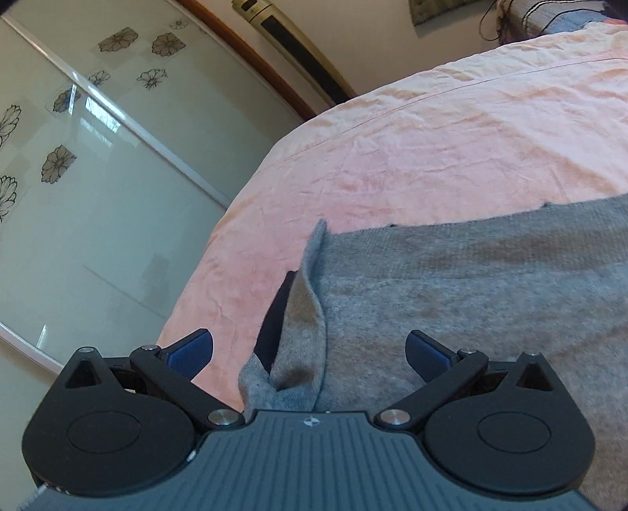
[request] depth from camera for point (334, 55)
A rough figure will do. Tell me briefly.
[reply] Somewhere near 107 cm.
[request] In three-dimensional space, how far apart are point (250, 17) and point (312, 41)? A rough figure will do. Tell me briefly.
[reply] Estimated: 32 cm.
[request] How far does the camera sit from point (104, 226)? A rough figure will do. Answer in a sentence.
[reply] I'd estimate 69 cm.
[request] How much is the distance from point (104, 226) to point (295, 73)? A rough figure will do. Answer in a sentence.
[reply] It comes to 114 cm.
